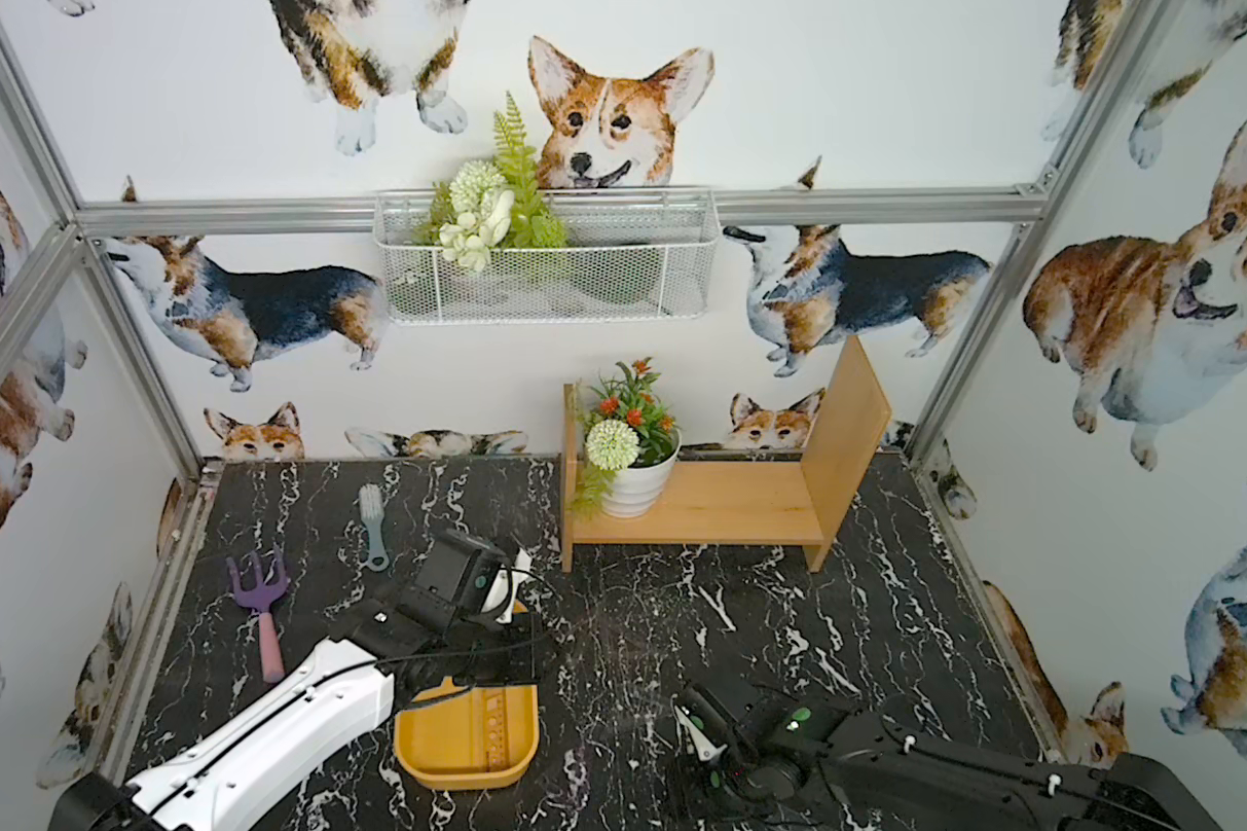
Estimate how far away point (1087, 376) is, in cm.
92.7
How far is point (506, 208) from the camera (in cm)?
79.9
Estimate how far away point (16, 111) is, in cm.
82.6
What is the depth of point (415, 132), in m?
0.886
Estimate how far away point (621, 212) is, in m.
0.929
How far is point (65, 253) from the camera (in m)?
0.920
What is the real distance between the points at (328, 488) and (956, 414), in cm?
98.3
